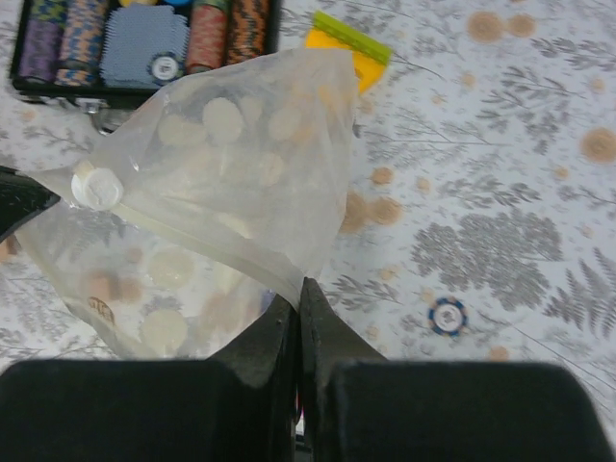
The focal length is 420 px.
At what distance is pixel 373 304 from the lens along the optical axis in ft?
1.430

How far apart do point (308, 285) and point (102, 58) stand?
457 mm

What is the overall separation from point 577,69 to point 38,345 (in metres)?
0.667

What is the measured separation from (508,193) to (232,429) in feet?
1.529

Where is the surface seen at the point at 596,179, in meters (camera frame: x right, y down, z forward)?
(0.305, -0.054, 0.441)

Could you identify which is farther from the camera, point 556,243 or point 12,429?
point 556,243

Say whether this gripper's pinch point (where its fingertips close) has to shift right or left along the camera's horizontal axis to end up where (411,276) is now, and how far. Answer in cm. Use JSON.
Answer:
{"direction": "right", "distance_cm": 11.1}

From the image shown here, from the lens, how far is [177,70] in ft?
1.495

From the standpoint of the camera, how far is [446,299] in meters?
0.432

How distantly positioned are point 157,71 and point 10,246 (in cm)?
26.1

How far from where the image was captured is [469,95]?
463 mm

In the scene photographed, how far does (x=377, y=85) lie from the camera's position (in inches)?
18.54

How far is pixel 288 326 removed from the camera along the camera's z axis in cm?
10.2

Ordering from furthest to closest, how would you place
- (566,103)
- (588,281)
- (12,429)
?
1. (566,103)
2. (588,281)
3. (12,429)

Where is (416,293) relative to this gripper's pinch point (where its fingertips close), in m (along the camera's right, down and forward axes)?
(0.116, 0.045, 0.286)

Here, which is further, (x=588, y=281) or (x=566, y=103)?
(x=566, y=103)

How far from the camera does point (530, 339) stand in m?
0.422

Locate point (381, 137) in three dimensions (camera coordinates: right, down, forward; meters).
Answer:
(0.081, -0.103, 0.462)

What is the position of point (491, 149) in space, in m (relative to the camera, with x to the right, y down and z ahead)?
(0.198, -0.088, 0.453)

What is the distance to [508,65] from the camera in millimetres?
465

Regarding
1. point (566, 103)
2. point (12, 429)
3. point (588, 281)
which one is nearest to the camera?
point (12, 429)

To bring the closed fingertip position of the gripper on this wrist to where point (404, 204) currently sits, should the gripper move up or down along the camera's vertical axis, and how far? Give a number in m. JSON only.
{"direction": "up", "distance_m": 0.048}

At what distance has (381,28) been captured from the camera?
0.481 meters

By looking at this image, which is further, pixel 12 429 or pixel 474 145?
pixel 474 145

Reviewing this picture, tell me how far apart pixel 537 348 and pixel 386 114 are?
29.2cm

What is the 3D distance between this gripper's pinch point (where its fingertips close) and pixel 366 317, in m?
0.301

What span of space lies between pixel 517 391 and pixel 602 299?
0.486 m
